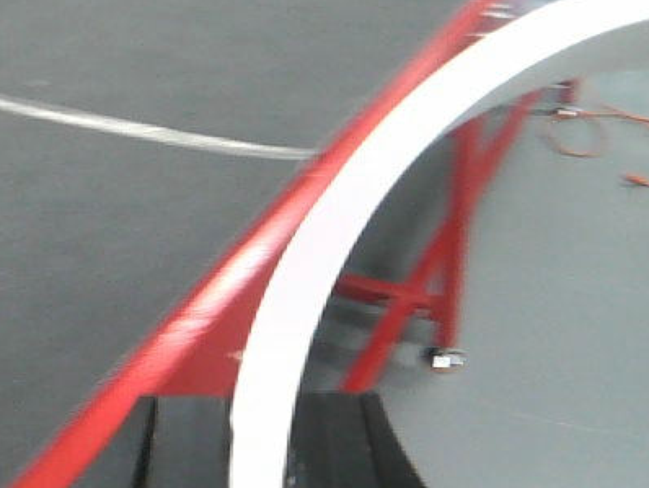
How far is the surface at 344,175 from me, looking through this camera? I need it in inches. 5.5 inches.
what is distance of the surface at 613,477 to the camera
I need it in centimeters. 162.1 centimeters.
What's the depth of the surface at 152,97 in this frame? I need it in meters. 0.957 meters.
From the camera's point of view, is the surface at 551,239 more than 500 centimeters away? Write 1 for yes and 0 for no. 0
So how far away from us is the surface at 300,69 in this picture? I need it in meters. 1.016 meters.
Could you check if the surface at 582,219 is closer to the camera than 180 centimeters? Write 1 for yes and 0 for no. 0
